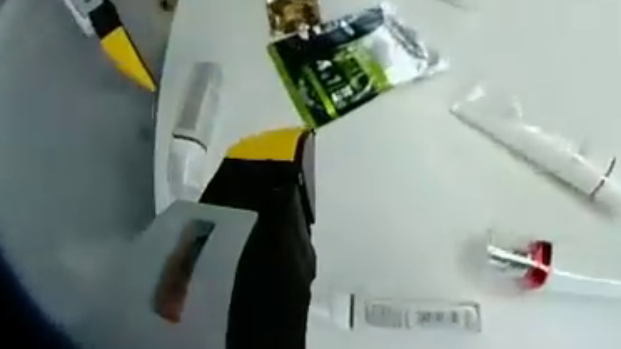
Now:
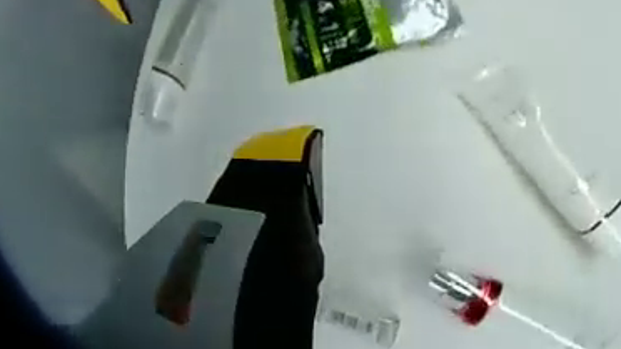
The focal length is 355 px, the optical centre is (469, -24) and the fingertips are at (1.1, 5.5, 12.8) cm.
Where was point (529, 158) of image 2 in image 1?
[527, 146]
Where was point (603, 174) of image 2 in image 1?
[593, 141]
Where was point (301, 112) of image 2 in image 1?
[326, 152]
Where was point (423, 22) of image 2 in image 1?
[410, 64]
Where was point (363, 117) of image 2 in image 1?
[381, 145]
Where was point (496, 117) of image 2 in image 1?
[490, 122]
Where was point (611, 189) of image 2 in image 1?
[604, 151]
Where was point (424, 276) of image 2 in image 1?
[482, 256]
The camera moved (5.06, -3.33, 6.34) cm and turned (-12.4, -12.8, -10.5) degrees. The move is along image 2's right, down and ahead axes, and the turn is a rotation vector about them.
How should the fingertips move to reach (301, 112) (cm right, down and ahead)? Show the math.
In image 1: (326, 152)
Lens distortion: large, but it mostly cancels out here
Corrected for the turn = (326, 152) rotated by (12.4, 12.8, 10.5) degrees = (399, 39)
Parallax in x = 399 − 301 = 98 px
Pixels from centre = 399 − 469 = -70 px
Depth = (focal length × move right − pixels from centre × move ahead) ÷ parallax = (355 × 5.06 − (-70) × 6.34) ÷ 98 = (1796.3 − (-443.8)) ÷ 98 = 2240.1 ÷ 98 = 22.9 cm
Right of the camera ≈ -12.5 cm
Down from the camera ≈ 10.2 cm
Offset = (right, down, depth) − fingertips = (-12.5, 10.2, 22.9) − (1.1, 5.5, 12.8) = (-13.6, 4.7, 10.1) cm
Between the fingers? no
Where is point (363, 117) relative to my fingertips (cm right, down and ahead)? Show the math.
In image 1: (381, 145)
Lens distortion: large, but it mostly cancels out here
Corrected for the turn = (381, 145) rotated by (12.4, 12.8, 10.5) degrees = (446, 45)
Parallax in x = 446 − 363 = 83 px
Pixels from centre = 446 − 469 = -23 px
Depth = (focal length × move right − pixels from centre × move ahead) ÷ parallax = (355 × 5.06 − (-23) × 6.34) ÷ 83 = (1796.3 − (-145.82)) ÷ 83 = 1942.12 ÷ 83 = 23.4 cm
Right of the camera ≈ -7.7 cm
Down from the camera ≈ 10.3 cm
Offset = (right, down, depth) − fingertips = (-7.7, 10.3, 23.4) − (1.1, 5.5, 12.8) = (-8.8, 4.8, 10.6) cm
Between the fingers? no
